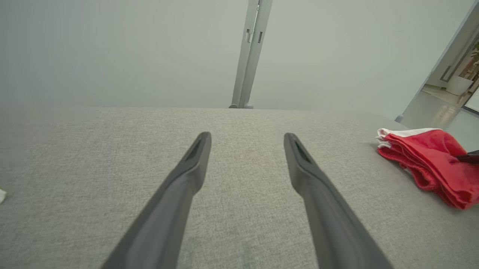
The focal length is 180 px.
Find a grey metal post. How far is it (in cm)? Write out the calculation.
Pixel: (252, 57)
Opposite edges: (240, 52), (260, 55)
Size in pixels = sqrt((260 - 240)^2 + (55 - 52)^2) = 20 px
Actual size: about 7.4 cm
Depth = focal length * actual size / size in pixels = 180 * 7.4 / 20 = 66.6 cm
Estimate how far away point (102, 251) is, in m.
0.130
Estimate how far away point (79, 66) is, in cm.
50.1
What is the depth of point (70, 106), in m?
0.294
